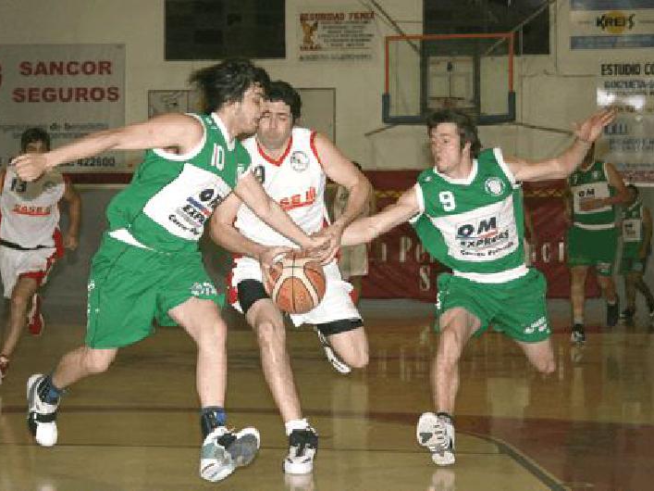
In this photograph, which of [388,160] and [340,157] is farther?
[388,160]

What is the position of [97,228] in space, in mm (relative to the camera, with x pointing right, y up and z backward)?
(-3384, 252, -19710)

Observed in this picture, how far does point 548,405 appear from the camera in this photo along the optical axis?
362 inches

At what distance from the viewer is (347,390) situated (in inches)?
392

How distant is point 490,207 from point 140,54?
1363cm

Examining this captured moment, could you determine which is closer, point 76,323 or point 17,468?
point 17,468

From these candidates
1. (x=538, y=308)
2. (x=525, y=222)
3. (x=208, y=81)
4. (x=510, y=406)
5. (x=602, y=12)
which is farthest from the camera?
(x=602, y=12)

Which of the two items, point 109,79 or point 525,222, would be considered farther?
point 109,79

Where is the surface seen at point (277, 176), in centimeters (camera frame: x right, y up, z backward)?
(-28, 38, -746)

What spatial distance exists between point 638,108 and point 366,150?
399 centimetres

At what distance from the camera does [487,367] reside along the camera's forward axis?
11.6m

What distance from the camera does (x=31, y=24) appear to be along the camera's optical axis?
67.0 feet

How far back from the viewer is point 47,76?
20454 millimetres

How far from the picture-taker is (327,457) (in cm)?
692

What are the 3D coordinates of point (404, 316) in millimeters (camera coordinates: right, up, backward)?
(1005, -915, -17305)

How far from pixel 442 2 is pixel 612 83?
2738mm

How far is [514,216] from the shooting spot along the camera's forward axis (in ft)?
24.4

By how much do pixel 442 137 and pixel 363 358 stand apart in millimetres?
1427

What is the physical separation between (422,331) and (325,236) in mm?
8269

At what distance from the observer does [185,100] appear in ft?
64.7

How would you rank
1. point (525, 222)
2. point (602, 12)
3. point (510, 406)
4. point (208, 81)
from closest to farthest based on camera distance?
point (208, 81)
point (510, 406)
point (525, 222)
point (602, 12)

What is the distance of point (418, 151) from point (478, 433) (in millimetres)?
11832

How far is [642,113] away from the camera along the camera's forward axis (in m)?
19.5
